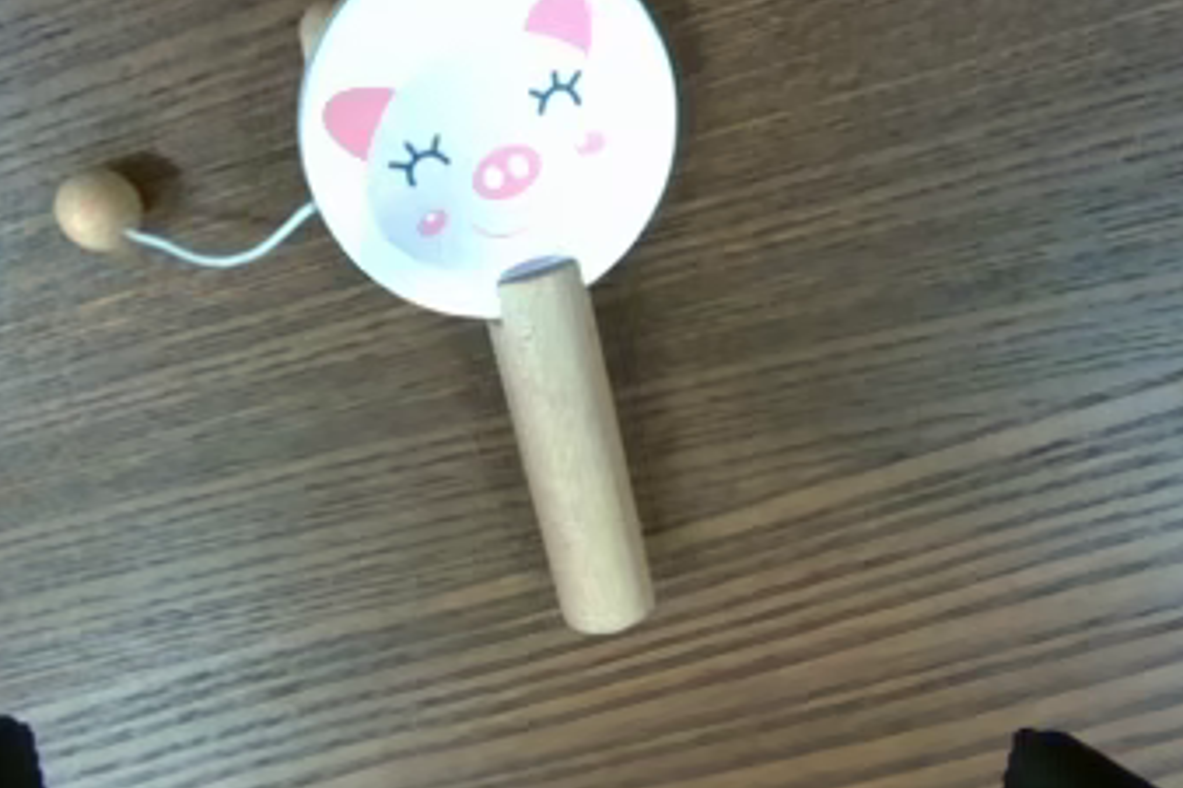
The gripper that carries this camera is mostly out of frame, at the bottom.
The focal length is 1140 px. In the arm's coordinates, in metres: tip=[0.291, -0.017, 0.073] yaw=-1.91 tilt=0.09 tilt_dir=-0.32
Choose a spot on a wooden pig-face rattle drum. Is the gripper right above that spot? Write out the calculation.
Wooden pig-face rattle drum: at (484, 120)
Going straight down, the gripper lands at: (521, 439)
Error right in the picture ≈ -0.005 m
Error up in the picture ≈ 0.045 m
Picture right, in the arm's axes = (cos(yaw), sin(yaw)) = (cos(-1.91), sin(-1.91)) = (-0.333, -0.943)
Picture up, in the arm's axes = (-sin(yaw), cos(yaw)) = (0.943, -0.333)
Move = error right × picture right + error up × picture up = -0.005 × (-0.333, -0.943) + 0.045 × (0.943, -0.333) = (0.044, -0.010) m
New position = tip + move = (0.291, -0.017) + (0.044, -0.010) = (0.335, -0.027) m
Distance to move = √(0.044² + (-0.010)²) = 0.045 m
Lined up (within 0.02 m)? 0.045 ≥ 0.02, so no
